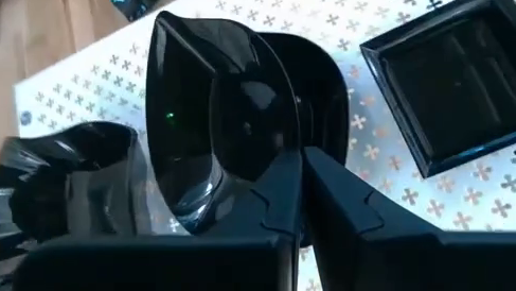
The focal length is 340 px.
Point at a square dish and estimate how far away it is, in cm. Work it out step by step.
Position in the image: (473, 73)
Edge pixels: (443, 6), (508, 144)
Apparent size = sqrt((508 - 443)^2 + (144 - 6)^2) = 153 px
Real size ≈ 6.5 cm
Depth = focal length * real size / apparent size = 340 * 6.5 / 153 = 14.4 cm
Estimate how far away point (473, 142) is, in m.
0.143
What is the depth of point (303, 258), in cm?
16.3
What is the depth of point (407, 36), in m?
0.157
